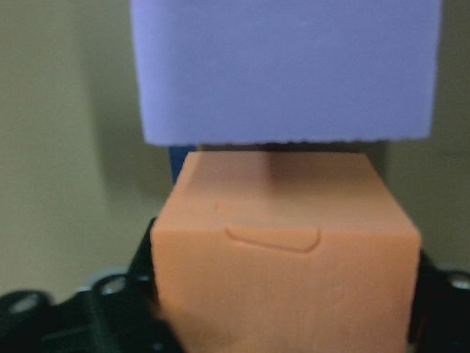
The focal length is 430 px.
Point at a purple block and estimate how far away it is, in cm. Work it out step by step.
Position in the image: (286, 23)
Edge pixels: (134, 26), (439, 26)
Span in the image = 439 - 134 = 305 px
Real span ≈ 5.8 cm
Distance = focal length · real span / span in the image = 430 · 5.8 / 305 = 8.2 cm
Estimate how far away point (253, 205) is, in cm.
10.8
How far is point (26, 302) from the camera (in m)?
0.100
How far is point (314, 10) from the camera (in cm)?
8.2
